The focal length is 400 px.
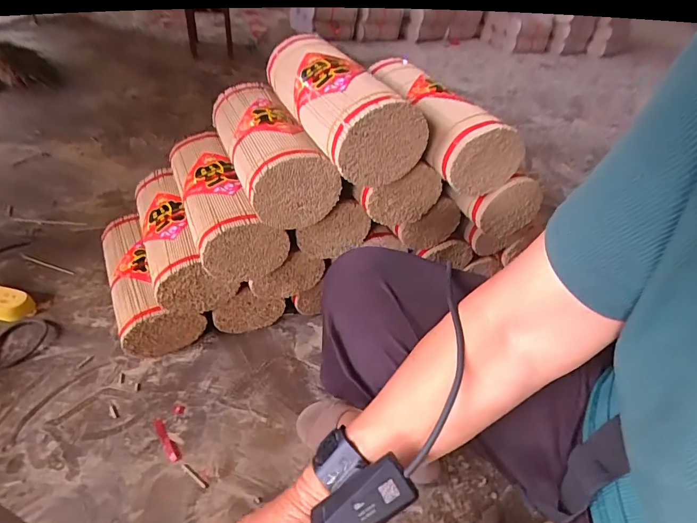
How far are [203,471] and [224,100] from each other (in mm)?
639

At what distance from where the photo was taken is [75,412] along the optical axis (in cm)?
68.9

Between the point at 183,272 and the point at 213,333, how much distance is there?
20.0 cm

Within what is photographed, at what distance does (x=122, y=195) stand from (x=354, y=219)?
0.78 meters

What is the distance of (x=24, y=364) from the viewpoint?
753mm

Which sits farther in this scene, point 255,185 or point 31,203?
point 31,203

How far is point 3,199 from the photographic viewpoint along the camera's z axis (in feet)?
3.73

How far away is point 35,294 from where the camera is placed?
2.810ft

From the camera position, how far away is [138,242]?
2.808ft

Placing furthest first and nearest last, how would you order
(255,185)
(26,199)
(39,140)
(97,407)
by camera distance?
(39,140) → (26,199) → (97,407) → (255,185)

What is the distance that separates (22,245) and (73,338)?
0.34 metres

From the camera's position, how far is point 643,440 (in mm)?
214

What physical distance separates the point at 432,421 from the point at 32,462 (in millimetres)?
668

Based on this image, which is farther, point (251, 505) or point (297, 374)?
point (297, 374)

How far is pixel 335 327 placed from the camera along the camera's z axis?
37.7 centimetres

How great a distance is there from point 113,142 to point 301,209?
1111 mm

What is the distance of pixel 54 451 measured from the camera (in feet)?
2.10

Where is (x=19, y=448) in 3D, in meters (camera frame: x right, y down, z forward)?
(-0.518, 0.294, 0.636)

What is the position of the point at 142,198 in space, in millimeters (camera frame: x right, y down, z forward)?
(-437, -133, 857)

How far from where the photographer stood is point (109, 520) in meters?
0.58

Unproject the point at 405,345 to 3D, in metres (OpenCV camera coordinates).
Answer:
(0.049, 0.072, 0.347)

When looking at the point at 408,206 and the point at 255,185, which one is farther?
the point at 408,206

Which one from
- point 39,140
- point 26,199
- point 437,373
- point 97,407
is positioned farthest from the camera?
point 39,140
